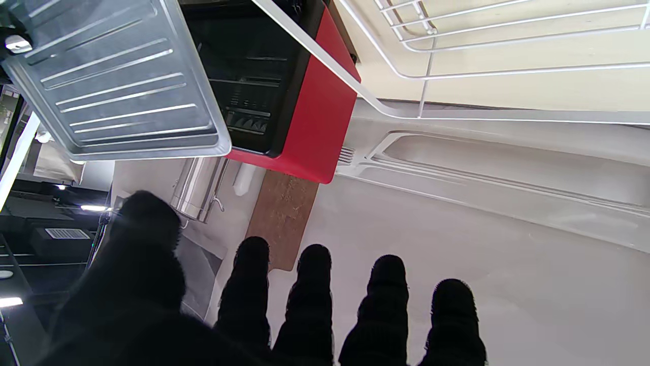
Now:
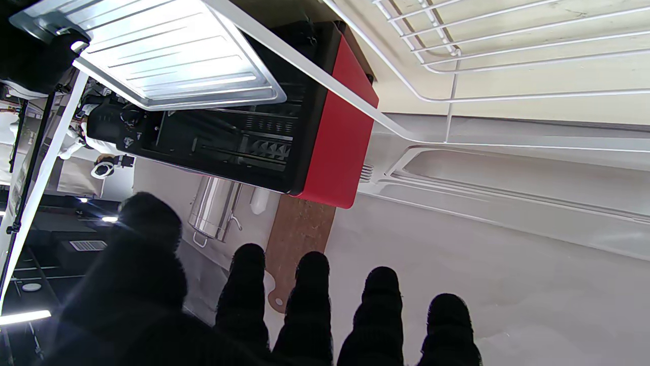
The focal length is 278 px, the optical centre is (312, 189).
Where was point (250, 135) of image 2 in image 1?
[235, 112]
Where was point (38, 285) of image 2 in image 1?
[10, 273]
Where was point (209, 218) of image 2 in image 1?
[192, 200]
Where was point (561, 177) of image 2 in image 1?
[529, 162]
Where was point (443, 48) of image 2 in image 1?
[419, 24]
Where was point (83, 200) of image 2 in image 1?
[61, 187]
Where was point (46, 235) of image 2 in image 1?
[20, 221]
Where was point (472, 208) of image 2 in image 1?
[446, 191]
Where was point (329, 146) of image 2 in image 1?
[309, 114]
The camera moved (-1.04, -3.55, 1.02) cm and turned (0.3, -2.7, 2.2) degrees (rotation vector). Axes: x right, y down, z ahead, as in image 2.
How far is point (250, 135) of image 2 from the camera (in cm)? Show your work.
Match in image 1: (235, 112)
Lens distortion: small
Corrected for the turn = (235, 112) rotated by (-0.3, 2.7, -2.2) degrees = (246, 117)
Parallax in y = 117 - 135 = -18 px
Pixels from centre = 117 - 189 = -72 px
Depth = (focal length * move down - pixels from centre * move ahead) / parallax = (278 * (-3.55) - (-72) * 1.02) / (-18) = (-986.9 - (-73.44)) / (-18) = -913.46 / (-18) = 50.7 cm
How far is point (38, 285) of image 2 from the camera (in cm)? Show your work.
Match in image 1: (10, 273)
Lens distortion: too large to triangulate
Estimated depth ~ 270.5 cm
